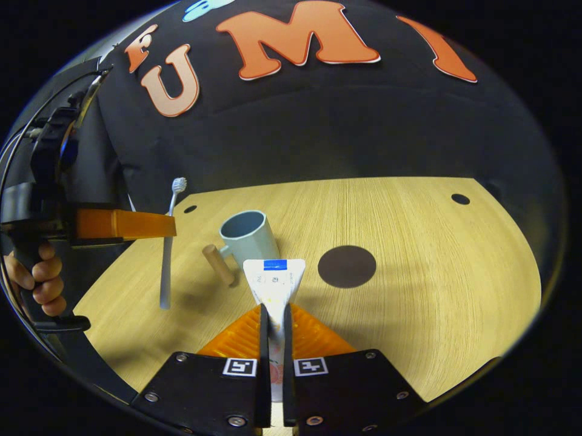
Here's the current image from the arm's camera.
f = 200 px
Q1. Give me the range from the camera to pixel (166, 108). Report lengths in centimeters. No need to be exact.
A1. 51 centimeters

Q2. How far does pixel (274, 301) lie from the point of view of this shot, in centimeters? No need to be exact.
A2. 13 centimeters

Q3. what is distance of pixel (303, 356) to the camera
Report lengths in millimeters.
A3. 70 millimeters

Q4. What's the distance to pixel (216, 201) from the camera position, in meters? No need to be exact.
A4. 0.72 meters

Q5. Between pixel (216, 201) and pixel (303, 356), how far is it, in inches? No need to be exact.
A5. 29 inches

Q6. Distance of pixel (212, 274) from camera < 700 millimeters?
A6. yes

